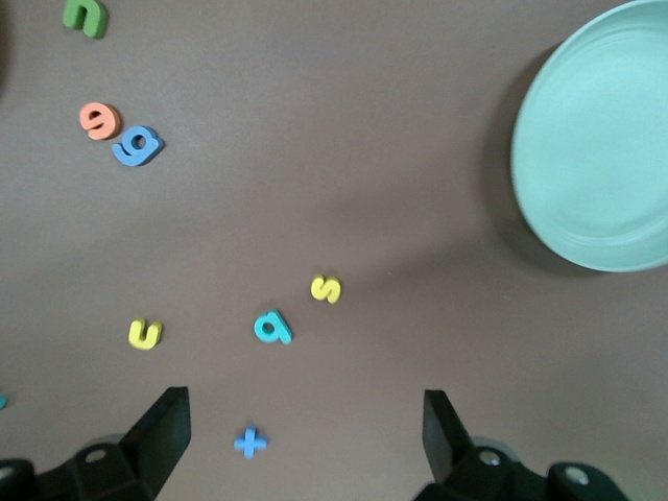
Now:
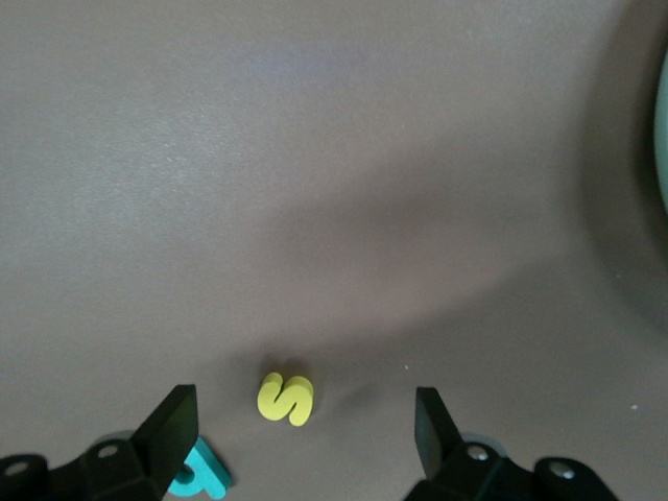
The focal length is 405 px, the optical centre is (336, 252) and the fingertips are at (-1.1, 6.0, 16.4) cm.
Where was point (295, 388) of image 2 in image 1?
[331, 281]
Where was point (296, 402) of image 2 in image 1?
[332, 289]
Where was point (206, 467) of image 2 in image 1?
[281, 324]
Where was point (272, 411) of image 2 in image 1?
[318, 294]
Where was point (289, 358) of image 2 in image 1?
[328, 266]
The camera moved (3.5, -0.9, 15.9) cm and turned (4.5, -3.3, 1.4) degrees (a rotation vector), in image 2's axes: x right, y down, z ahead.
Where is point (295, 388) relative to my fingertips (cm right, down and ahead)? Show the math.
Same point in image 1: (331, 281)
Lens distortion: small
Corrected for the turn = (331, 281) rotated by (-4.5, 3.3, -1.4) degrees = (356, 313)
Shift in y = 313 - 388 = -75 px
Pixels from centre = 313 - 252 = 61 px
Depth = (focal length * move down - pixels from centre * move ahead) / shift = (405 * (-0.9) - 61 * 15.9) / (-75) = (-364.5 - 969.9) / (-75) = -1334.4 / (-75) = 17.8 cm
Right of the camera = (x - centre x) * depth / focal length = (295 - 336) * 17.8 / 405 = -1.8 cm
Down from the camera = (y - centre y) * depth / focal length = (388 - 252) * 17.8 / 405 = 6.0 cm
From the fingertips = (right, down, depth) - fingertips = (-1.8, 6.0, 17.8) - (-1.1, 6.0, 16.4) = (-0.7, 0.0, 1.4) cm
Is that point where the fingertips would close? maybe
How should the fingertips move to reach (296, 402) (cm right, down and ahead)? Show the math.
Same point in image 1: (332, 289)
Lens distortion: small
Corrected for the turn = (332, 289) rotated by (-4.5, 3.3, -1.4) degrees = (357, 321)
Shift in y = 321 - 402 = -81 px
Pixels from centre = 321 - 252 = 69 px
Depth = (focal length * move down - pixels from centre * move ahead) / shift = (405 * (-0.9) - 69 * 15.9) / (-81) = (-364.5 - 1097.1) / (-81) = -1461.6 / (-81) = 18.0 cm
Right of the camera = (x - centre x) * depth / focal length = (296 - 336) * 18.0 / 405 = -1.8 cm
Down from the camera = (y - centre y) * depth / focal length = (402 - 252) * 18.0 / 405 = 6.7 cm
From the fingertips = (right, down, depth) - fingertips = (-1.8, 6.7, 18.0) - (-1.1, 6.0, 16.4) = (-0.7, 0.7, 1.6) cm
Is that point where the fingertips would close? no
